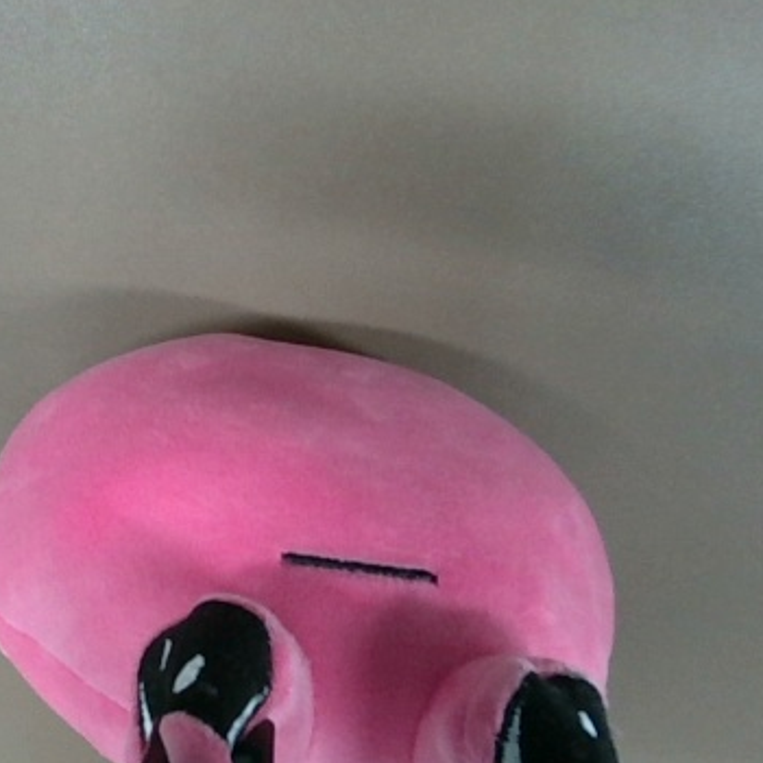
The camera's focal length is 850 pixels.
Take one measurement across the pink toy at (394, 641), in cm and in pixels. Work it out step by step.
Actual size ≈ 14.8 cm
Endpoints: (2, 651), (610, 636)
Apparent size = sqrt((610 - 2)^2 + (651 - 636)^2) = 608 px
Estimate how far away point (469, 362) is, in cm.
30.1
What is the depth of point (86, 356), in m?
0.300
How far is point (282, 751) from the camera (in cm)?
15.5
